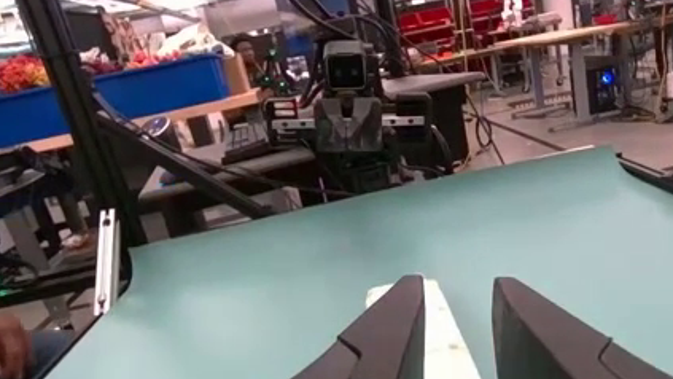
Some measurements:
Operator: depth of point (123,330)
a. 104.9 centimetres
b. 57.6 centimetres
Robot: b
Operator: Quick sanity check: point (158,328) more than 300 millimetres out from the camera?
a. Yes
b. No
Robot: a
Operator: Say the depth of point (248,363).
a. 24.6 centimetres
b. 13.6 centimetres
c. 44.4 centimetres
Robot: c
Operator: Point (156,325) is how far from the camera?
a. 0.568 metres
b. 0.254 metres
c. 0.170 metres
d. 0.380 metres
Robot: a
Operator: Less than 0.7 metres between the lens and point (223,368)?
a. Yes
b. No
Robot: a
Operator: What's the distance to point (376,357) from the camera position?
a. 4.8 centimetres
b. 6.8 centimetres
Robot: b
